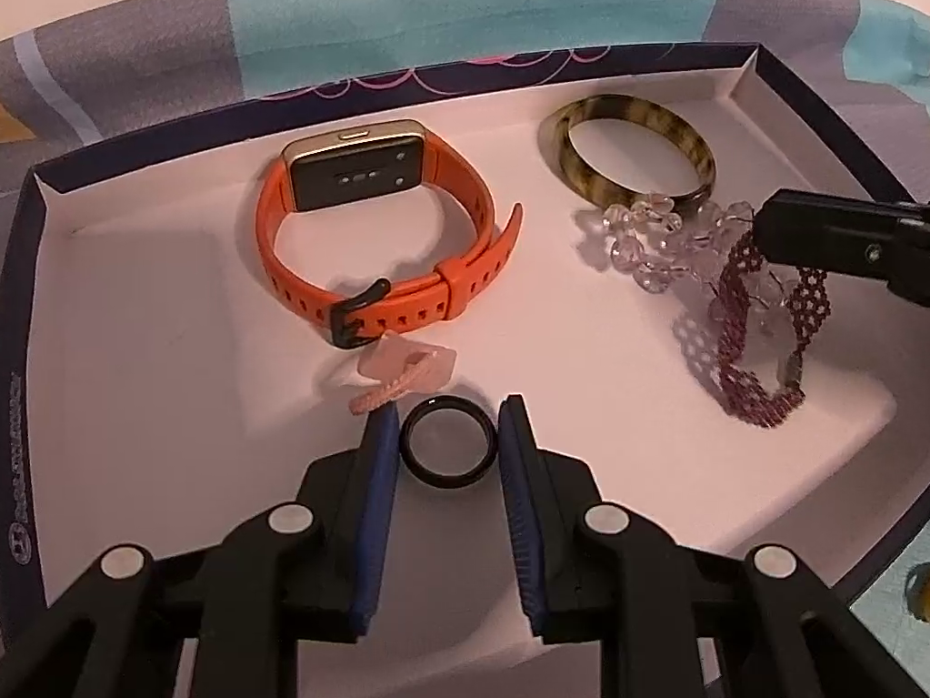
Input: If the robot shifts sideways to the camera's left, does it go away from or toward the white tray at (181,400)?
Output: toward
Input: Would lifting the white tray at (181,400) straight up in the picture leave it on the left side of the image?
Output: yes
